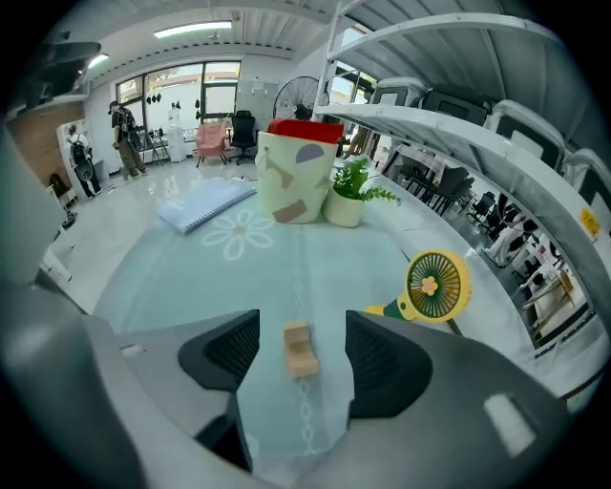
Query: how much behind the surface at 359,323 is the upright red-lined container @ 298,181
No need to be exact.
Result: about 20 cm
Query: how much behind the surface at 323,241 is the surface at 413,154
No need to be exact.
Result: about 95 cm
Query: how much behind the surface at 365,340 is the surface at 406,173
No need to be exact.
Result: about 162 cm
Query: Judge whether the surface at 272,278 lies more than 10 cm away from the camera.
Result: yes
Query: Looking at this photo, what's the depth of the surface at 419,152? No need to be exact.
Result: about 121 cm
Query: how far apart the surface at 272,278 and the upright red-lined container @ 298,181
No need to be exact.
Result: about 19 cm
